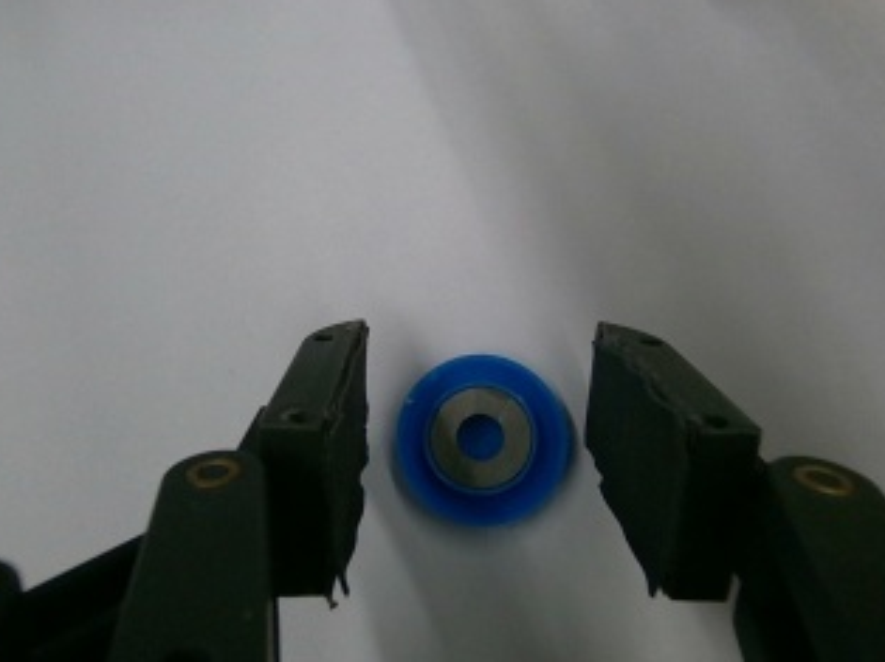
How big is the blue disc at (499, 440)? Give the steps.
Physical size: about 3.0 cm
Edge pixels: (398, 440), (570, 440)
Apparent size = 570 - 398 = 172 px
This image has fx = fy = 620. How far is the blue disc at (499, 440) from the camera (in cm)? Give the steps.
Depth = focal length * physical size / apparent size = 620 * 3.0 / 172 = 10.8 cm
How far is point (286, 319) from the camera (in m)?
0.122
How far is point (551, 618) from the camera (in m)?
0.104
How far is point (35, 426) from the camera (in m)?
0.119
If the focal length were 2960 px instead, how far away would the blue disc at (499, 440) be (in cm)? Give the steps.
Depth = focal length * physical size / apparent size = 2960 * 3.0 / 172 = 51.6 cm
